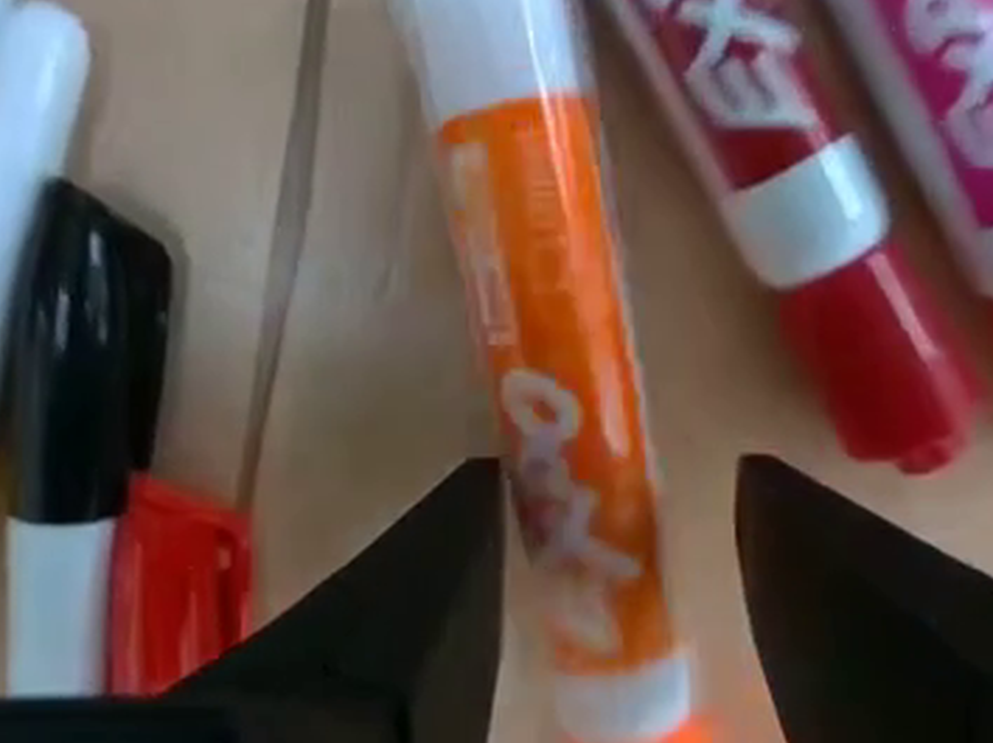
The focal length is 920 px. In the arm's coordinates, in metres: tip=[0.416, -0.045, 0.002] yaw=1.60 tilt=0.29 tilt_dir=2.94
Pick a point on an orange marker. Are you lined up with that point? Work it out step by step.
Orange marker: pixel (548, 413)
Going straight down, the gripper lands at: (637, 511)
Gap right in the image ≈ -0.011 m
Gap up in the image ≈ 0.013 m
Image right, in the arm's axes = (cos(yaw), sin(yaw)) = (cos(1.60), sin(1.60)) = (-0.029, 1.000)
Image up, in the arm's axes = (-sin(yaw), cos(yaw)) = (-1.000, -0.029)
Move = gap right * image right + gap up * image up = -0.011 * (-0.029, 1.000) + 0.013 * (-1.000, -0.029) = (-0.013, -0.011) m
Goal = tip + move = (0.416, -0.045) + (-0.013, -0.011) = (0.403, -0.056) m
Length of the move = sqrt((-0.013)^2 + (-0.011)^2) = 0.017 m
Lined up (within 0.02 m)? 0.017 < 0.02, so yes
